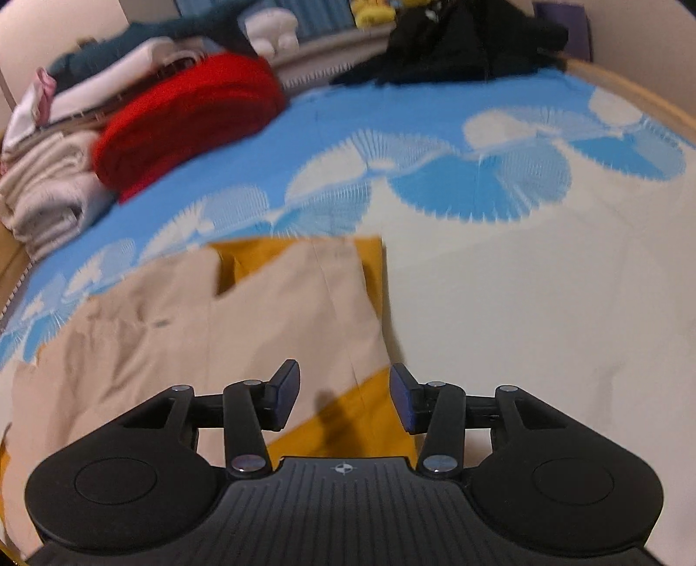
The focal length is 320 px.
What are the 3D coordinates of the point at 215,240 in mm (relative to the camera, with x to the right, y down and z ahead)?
(-199, -78, 470)

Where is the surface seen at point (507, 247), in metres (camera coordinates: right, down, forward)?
(0.161, -0.044, 0.293)

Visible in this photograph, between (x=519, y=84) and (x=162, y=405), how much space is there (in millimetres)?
880

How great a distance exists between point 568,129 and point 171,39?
42.43 inches

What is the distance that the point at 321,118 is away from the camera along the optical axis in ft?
2.269

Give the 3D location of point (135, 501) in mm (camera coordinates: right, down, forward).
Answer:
(-36, 36, 39)

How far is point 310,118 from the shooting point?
2.350 feet

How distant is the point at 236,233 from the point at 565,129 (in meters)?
0.572

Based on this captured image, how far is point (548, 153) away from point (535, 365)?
0.346 meters

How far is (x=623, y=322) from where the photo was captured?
0.200 meters

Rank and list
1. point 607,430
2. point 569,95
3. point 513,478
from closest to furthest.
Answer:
1. point 513,478
2. point 607,430
3. point 569,95

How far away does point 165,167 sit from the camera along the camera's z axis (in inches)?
31.01

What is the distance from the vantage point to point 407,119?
1.850 ft

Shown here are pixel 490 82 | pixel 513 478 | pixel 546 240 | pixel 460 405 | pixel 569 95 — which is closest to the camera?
pixel 513 478

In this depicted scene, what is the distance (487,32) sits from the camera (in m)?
0.594

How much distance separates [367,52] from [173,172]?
879mm

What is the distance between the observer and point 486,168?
1.275 feet

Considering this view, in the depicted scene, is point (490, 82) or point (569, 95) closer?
point (569, 95)

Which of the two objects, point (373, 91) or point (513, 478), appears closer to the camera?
point (513, 478)

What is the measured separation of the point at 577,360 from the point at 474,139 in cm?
38.8

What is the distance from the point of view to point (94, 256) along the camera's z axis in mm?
637

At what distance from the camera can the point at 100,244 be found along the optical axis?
2.214ft

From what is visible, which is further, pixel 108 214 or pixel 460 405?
pixel 108 214
